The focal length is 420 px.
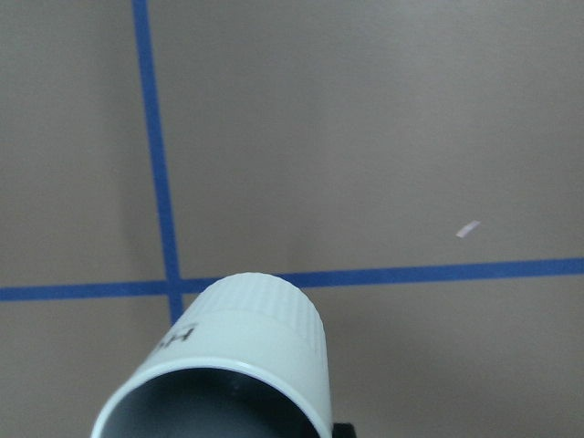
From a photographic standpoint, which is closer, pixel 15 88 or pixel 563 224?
pixel 563 224

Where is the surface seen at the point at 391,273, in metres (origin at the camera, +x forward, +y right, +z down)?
(0.264, 0.062, 0.035)

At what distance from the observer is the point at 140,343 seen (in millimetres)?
286

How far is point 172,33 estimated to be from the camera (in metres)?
0.27

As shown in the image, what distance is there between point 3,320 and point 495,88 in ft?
1.18

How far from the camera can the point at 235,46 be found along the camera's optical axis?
0.26m

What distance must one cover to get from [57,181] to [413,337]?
25.6 cm

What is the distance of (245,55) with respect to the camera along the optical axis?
26.4 cm

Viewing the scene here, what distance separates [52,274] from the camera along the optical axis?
0.949ft

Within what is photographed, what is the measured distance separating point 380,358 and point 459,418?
2.43 inches

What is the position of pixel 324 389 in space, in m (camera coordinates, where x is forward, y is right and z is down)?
(0.127, 0.009, 0.052)

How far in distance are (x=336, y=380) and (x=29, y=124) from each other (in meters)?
0.27

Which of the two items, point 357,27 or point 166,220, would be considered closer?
point 357,27

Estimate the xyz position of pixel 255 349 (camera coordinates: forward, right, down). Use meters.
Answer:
(0.120, -0.011, 0.038)

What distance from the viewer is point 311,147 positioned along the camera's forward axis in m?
0.26

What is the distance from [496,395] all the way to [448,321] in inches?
2.18

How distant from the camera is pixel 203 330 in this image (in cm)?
12.8

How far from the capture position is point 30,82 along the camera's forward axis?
11.06 inches

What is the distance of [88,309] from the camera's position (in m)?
0.29

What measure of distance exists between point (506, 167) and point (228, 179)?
0.558 feet
